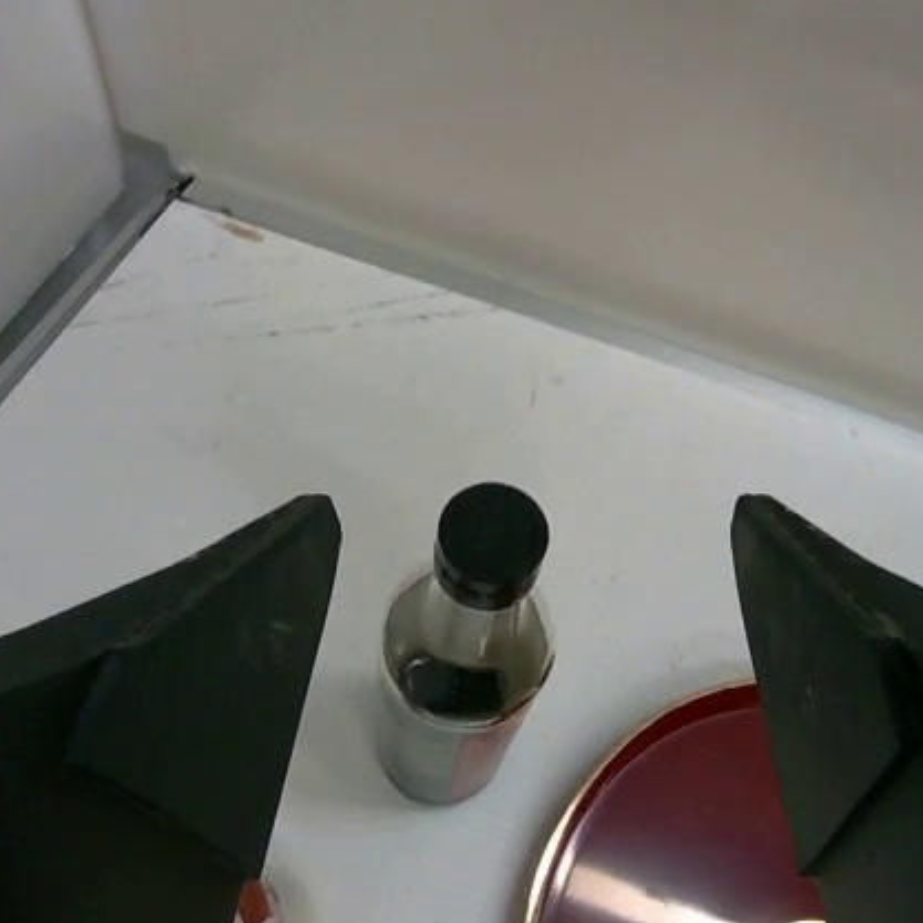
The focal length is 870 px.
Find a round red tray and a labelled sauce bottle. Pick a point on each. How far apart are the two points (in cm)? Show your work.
Round red tray: at (671, 848), depth ≈ 43.2 cm
Labelled sauce bottle: at (465, 662), depth ≈ 28.6 cm
Gap across the image ≈ 16.1 cm
Depth gap = 43.2 - 28.6 = 14.6 cm
Total distance = √(gap across the image² + depth gap²) = √(16.1² + 14.6²) = 21.7 cm
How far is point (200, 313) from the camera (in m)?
0.566
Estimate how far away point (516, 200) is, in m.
0.588
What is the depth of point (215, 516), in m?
0.490
